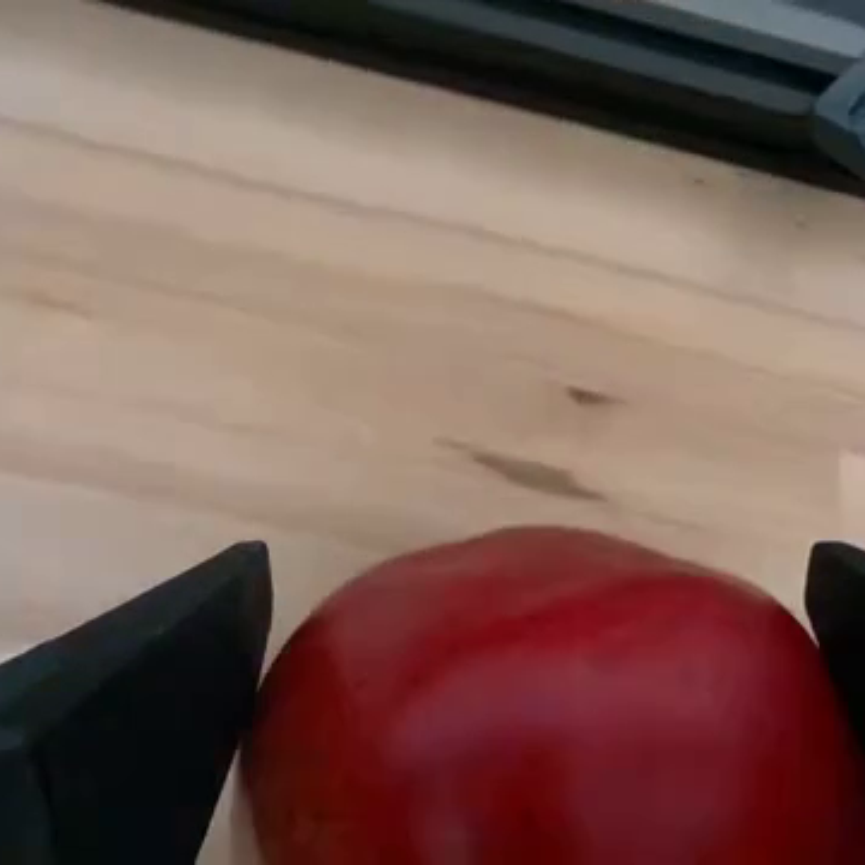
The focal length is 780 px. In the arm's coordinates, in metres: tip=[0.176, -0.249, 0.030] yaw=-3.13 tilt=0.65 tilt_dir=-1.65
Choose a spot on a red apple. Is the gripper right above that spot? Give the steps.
Red apple: at (549, 698)
Spot straight below the gripper: (555, 571)
Gap right in the picture ~ -0.006 m
Gap up in the picture ~ -0.016 m
Picture right, in the arm's axes = (cos(yaw), sin(yaw)) = (cos(-3.13), sin(-3.13)) = (-1.000, -0.012)
Picture up, in the arm's axes = (-sin(yaw), cos(yaw)) = (0.012, -1.000)
Move = gap right * picture right + gap up * picture up = -0.006 * (-1.000, -0.012) + (-0.016) * (0.012, -1.000) = (0.006, 0.016) m
Goal = tip + move = (0.176, -0.249) + (0.006, 0.016) = (0.182, -0.233) m
Distance to move = sqrt(0.006**2 + 0.016**2) = 0.017 m
Lined up (within 0.02 m)? 0.017 < 0.02, so yes
